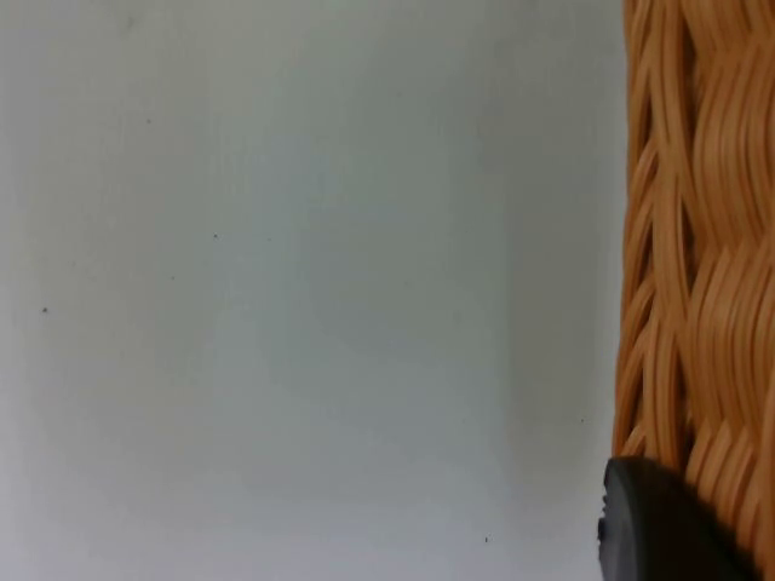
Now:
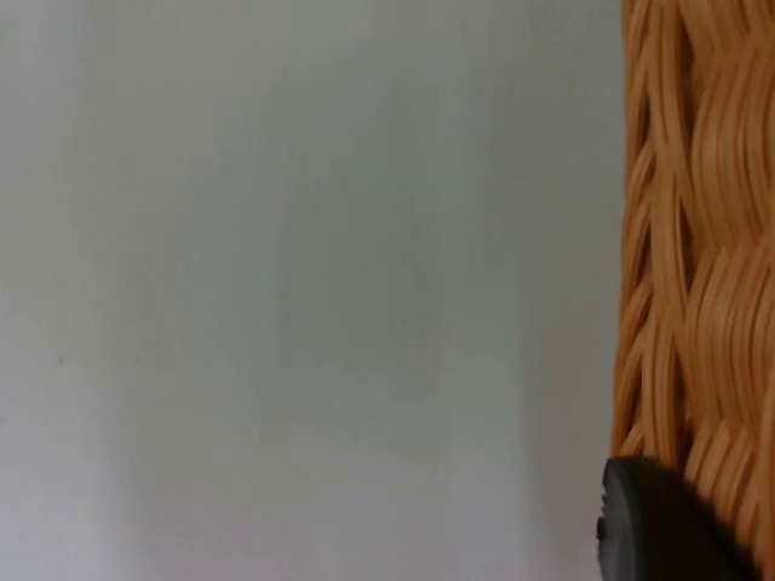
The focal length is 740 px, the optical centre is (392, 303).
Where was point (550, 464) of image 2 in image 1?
[581, 354]
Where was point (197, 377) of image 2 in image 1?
[313, 260]
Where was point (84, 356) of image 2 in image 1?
[231, 236]
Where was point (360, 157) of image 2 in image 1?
[439, 94]
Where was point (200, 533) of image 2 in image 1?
[313, 382]
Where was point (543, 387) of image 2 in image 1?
[577, 292]
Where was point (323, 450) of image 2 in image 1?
[406, 327]
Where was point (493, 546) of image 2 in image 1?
[534, 416]
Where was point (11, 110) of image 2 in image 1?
[182, 40]
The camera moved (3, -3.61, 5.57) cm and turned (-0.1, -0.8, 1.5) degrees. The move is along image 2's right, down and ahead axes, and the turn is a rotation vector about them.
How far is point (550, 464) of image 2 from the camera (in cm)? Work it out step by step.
Same point in image 1: (581, 354)
Lens distortion: small
With the camera's turn undone = (581, 354) rotated by (0.1, 0.8, -1.5) degrees = (593, 348)
Shift in y = 348 − 464 = -116 px
Pixels from centre = 348 − 303 = 45 px
Depth = (focal length × move down − pixels from centre × move ahead) ÷ shift = (740 × (-3.61) − 45 × 5.57) ÷ (-116) = (-2671.4 − 250.65) ÷ (-116) = -2922.05 ÷ (-116) = 25.2 cm
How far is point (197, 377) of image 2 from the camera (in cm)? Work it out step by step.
Same point in image 1: (313, 260)
Lens distortion: small
With the camera's turn undone = (313, 260) rotated by (0.1, 0.8, -1.5) degrees = (322, 261)
Shift in x = 322 − 197 = 125 px
Pixels from centre = 322 − 392 = -70 px
Depth = (focal length × move right − pixels from centre × move ahead) ÷ shift = (740 × 3 − (-70) × 5.57) ÷ 125 = (2220 − (-389.9)) ÷ 125 = 2609.9 ÷ 125 = 20.9 cm
